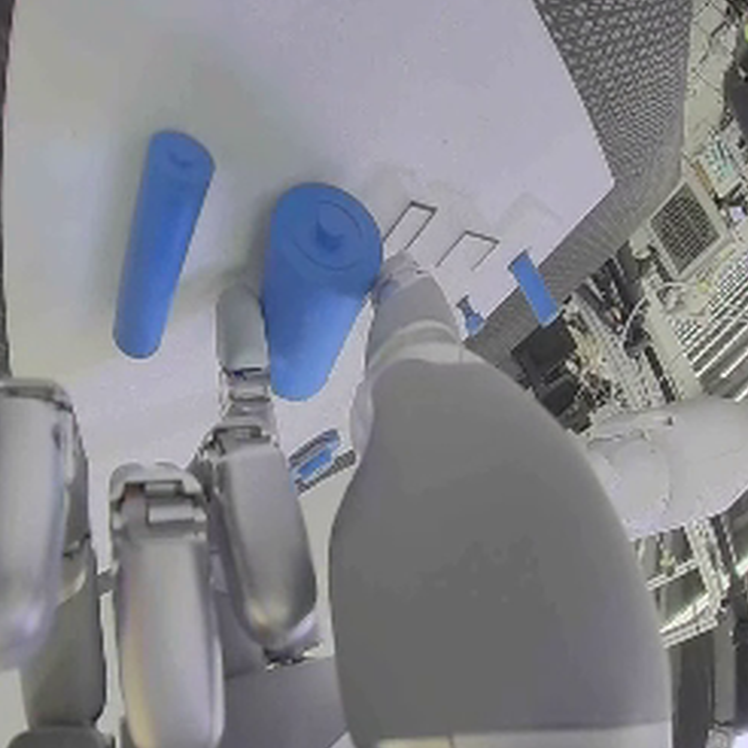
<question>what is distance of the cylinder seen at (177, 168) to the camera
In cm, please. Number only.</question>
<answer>7.0</answer>
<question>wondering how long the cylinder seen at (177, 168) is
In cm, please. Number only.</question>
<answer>4.6</answer>
